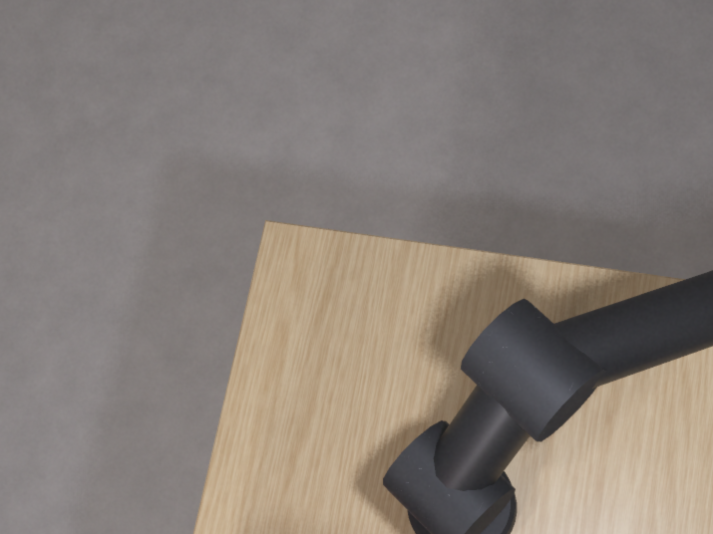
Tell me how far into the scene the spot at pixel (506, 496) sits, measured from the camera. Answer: ~1.07 m
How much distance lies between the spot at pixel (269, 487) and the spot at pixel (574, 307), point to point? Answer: ~0.34 m
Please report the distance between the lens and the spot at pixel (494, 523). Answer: ~1.17 m
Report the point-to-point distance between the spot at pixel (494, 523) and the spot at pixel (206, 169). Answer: ~1.14 m
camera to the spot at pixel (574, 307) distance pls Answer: ~1.25 m
